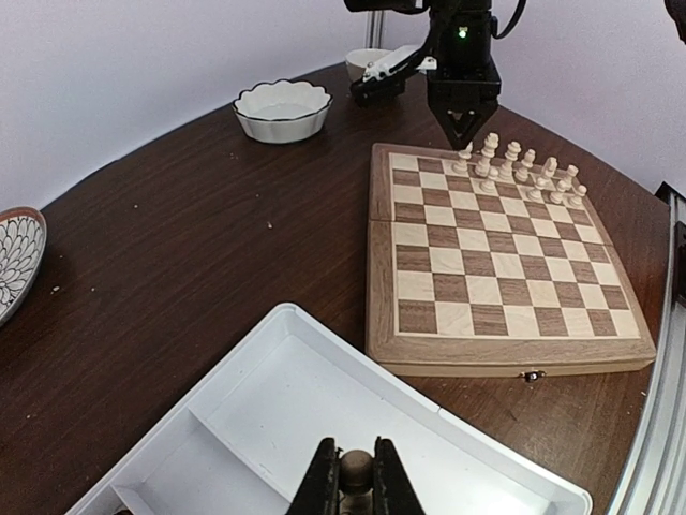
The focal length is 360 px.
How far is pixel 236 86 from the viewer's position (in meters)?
0.562

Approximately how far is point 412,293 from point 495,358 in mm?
86

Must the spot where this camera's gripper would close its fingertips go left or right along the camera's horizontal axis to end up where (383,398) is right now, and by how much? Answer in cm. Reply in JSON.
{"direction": "right", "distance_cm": 2.1}

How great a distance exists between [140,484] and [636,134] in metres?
0.841

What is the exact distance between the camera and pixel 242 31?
1.656ft

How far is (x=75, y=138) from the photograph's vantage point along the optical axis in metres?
0.389

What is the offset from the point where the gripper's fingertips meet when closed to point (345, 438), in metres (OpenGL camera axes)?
(-0.006, -0.067, -0.142)

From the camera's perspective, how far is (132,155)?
449mm

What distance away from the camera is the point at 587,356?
25.9 centimetres

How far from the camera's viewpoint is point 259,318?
29.7cm

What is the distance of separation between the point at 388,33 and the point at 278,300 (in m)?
0.739

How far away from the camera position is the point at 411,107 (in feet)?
1.825

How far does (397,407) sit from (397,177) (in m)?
0.245

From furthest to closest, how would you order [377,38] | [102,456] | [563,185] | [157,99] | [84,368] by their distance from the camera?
[377,38] → [157,99] → [563,185] → [84,368] → [102,456]

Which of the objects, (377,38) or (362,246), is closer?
(362,246)

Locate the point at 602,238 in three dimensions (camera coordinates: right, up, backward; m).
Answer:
(0.291, 0.034, -0.351)

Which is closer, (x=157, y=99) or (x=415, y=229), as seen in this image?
(x=415, y=229)

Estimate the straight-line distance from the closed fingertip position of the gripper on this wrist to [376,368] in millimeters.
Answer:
139

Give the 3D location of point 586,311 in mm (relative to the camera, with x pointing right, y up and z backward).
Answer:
(218, -41, -287)

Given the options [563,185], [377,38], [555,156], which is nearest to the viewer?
[563,185]

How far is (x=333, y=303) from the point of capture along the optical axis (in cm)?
31.2

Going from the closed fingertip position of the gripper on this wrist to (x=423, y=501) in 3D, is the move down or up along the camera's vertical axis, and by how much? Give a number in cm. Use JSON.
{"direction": "down", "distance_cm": 10.6}

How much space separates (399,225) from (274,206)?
140 mm

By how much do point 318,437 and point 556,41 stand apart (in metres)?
0.723

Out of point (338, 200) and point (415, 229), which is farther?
point (338, 200)

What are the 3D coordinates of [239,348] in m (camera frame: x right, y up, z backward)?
(-0.078, -0.055, -0.235)

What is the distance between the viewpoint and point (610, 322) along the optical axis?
0.920ft
